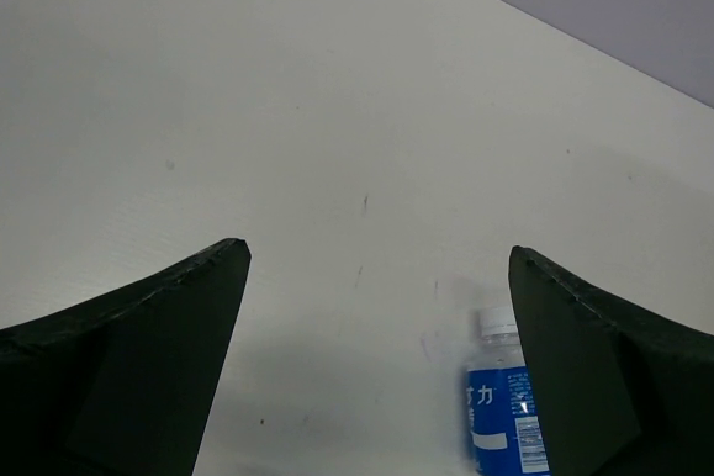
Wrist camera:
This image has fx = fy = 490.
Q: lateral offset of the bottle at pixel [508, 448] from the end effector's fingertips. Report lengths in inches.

Estimate: 3.1in right.

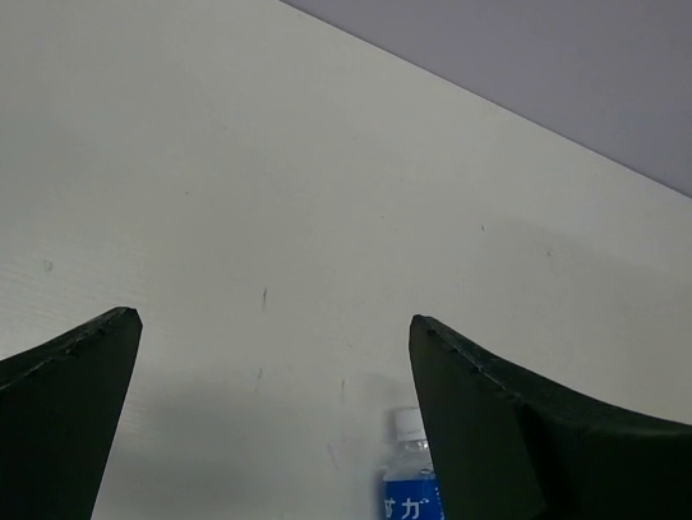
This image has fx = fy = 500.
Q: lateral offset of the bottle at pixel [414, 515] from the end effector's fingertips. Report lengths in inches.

Estimate: 3.2in right.

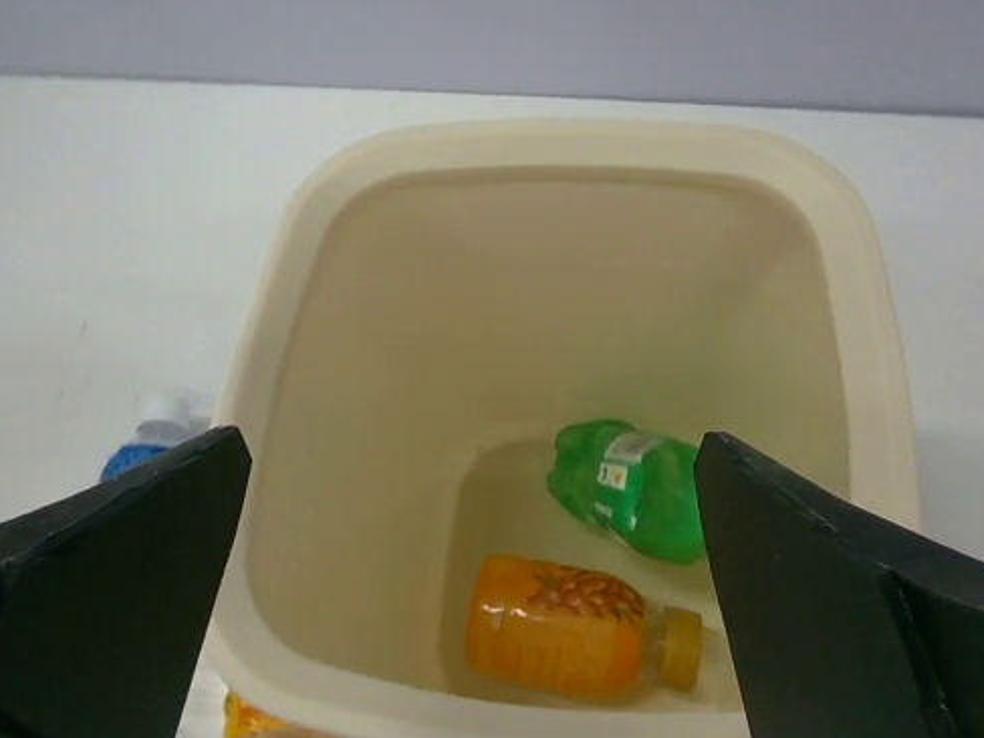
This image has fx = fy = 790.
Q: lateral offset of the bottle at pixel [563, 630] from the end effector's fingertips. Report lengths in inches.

Estimate: 1.4in right.

